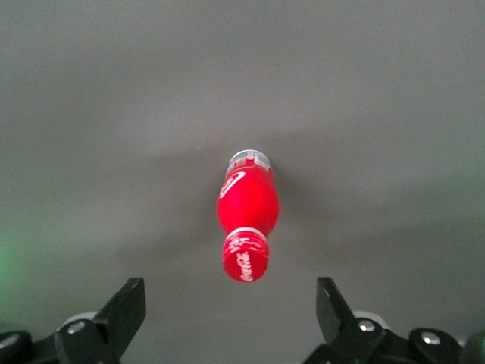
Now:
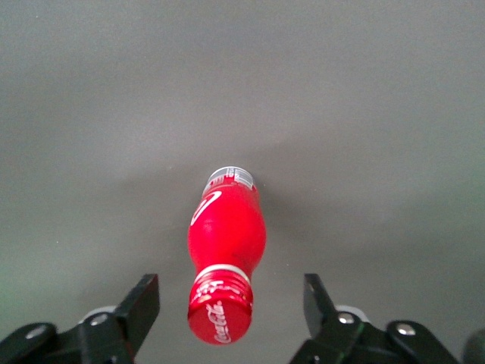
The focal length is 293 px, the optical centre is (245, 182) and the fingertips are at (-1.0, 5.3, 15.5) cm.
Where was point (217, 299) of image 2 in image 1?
[245, 250]
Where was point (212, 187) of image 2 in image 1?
[236, 168]
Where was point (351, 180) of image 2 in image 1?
[355, 167]
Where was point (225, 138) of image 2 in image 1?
[247, 125]
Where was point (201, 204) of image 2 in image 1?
[228, 181]
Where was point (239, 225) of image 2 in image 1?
[258, 200]
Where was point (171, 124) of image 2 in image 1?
[200, 111]
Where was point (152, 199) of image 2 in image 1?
[182, 174]
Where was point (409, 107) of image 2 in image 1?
[412, 104]
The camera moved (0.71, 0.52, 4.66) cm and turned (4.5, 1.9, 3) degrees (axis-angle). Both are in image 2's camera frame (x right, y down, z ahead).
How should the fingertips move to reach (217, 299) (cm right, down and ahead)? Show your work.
Match in image 1: (245, 250)
Lens distortion: small
Corrected for the turn = (245, 250) rotated by (-4.5, -1.9, -3) degrees = (239, 275)
Disparity in y = 275 - 299 = -24 px
Pixels from centre = 275 - 182 = 93 px
Depth = (focal length * move down - pixels from centre * move ahead) / disparity = (293 * 0.52 - 93 * 4.66) / (-24) = (152.36 - 433.38) / (-24) = -281.02 / (-24) = 11.7 cm
Right of the camera = (x - centre x) * depth / focal length = (217 - 245) * 11.7 / 293 = -1.1 cm
Down from the camera = (y - centre y) * depth / focal length = (299 - 182) * 11.7 / 293 = 4.7 cm
From the fingertips = (right, down, depth) - fingertips = (-1.1, 4.7, 11.7) - (-1.0, 5.3, 15.5) = (-0.1, -0.6, -3.8) cm
Between the fingers? maybe
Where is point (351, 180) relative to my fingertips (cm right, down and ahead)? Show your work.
Match in image 1: (355, 167)
Lens distortion: small
Corrected for the turn = (355, 167) rotated by (-4.5, -1.9, -3) degrees = (344, 185)
Disparity in x = 344 - 351 = -7 px, too small to triangulate
Depth ~ 30.8 cm
Right of the camera = (x - centre x) * depth / focal length = (351 - 245) * 30.8 / 293 = 11.1 cm
Down from the camera = (y - centre y) * depth / focal length = (180 - 182) * 30.8 / 293 = -0.2 cm
From the fingertips = (right, down, depth) - fingertips = (11.1, -0.2, 30.8) - (-1.0, 5.3, 15.5) = (12.1, -5.5, 15.3) cm
Between the fingers? no
